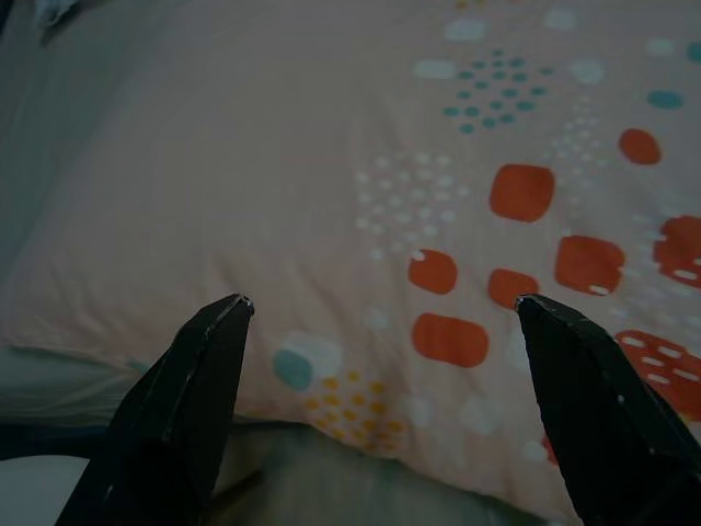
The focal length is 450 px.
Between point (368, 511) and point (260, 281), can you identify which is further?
point (368, 511)

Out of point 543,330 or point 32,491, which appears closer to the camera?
point 543,330

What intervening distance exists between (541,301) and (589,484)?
0.133ft

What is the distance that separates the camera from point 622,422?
7.1 centimetres

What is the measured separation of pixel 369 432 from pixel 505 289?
0.368 feet

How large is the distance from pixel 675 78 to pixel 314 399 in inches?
10.53

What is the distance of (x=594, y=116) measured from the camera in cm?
23.8

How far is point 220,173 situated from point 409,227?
0.132 metres

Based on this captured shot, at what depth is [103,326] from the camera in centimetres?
31.9

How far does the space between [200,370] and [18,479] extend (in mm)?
434

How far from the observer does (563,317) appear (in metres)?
0.093

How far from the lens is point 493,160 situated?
243mm

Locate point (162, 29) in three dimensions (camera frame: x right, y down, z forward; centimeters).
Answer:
(-15.7, -19.4, 37.2)

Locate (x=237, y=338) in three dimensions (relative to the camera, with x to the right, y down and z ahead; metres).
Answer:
(-0.026, 0.017, 0.102)

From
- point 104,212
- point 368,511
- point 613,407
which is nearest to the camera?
point 613,407

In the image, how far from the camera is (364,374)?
24.9 centimetres

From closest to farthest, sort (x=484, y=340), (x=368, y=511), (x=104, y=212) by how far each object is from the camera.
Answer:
(x=484, y=340), (x=104, y=212), (x=368, y=511)

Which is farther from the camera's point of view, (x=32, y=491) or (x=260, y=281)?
(x=32, y=491)

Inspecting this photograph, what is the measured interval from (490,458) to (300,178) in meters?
0.191

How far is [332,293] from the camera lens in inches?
10.03

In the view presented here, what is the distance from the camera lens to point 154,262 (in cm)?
29.6

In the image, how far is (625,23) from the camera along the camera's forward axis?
26.6cm

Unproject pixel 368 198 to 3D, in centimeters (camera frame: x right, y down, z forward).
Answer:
(1.0, -3.6, 25.8)
